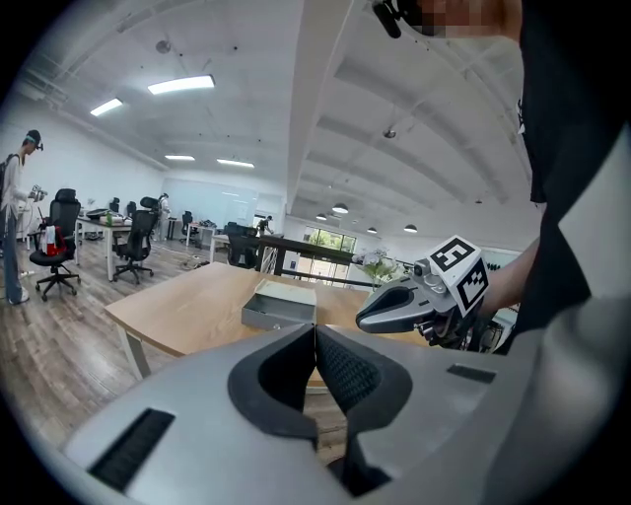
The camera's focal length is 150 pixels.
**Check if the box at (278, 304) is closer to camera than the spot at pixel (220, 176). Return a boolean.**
true

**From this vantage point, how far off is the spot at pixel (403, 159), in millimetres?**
3229 mm

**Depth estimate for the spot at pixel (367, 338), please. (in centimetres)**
8.2 cm

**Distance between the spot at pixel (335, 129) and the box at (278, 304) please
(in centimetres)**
394.5 cm

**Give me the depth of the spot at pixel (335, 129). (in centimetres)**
289.9 cm

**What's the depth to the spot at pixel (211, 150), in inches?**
158.3 in

